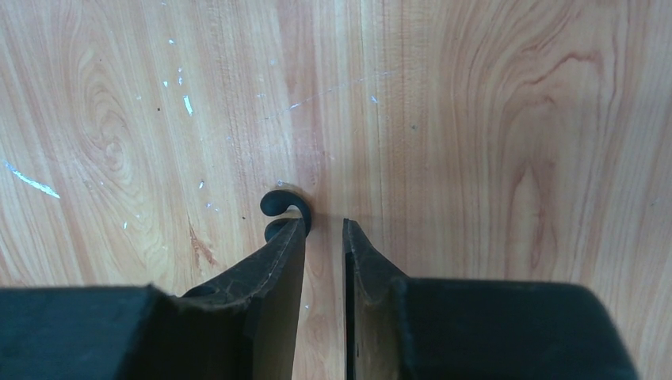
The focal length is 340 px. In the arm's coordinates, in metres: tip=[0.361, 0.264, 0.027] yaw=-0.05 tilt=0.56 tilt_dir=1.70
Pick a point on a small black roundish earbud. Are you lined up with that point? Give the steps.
Small black roundish earbud: at (281, 212)
Spot straight below the gripper: (323, 218)
Offset right in the image ≈ -0.019 m
Offset up in the image ≈ 0.003 m
Image right, in the arm's axes = (cos(yaw), sin(yaw)) = (cos(-0.05), sin(-0.05)) = (0.999, -0.050)
Image up, in the arm's axes = (-sin(yaw), cos(yaw)) = (0.050, 0.999)
Move = offset right × image right + offset up × image up = -0.019 × (0.999, -0.050) + 0.003 × (0.050, 0.999) = (-0.019, 0.004) m
Goal = tip + move = (0.361, 0.264) + (-0.019, 0.004) = (0.342, 0.268) m
Distance to move = √((-0.019)² + 0.004²) = 0.019 m
Lined up (within 0.02 m)? 0.019 < 0.02, so yes
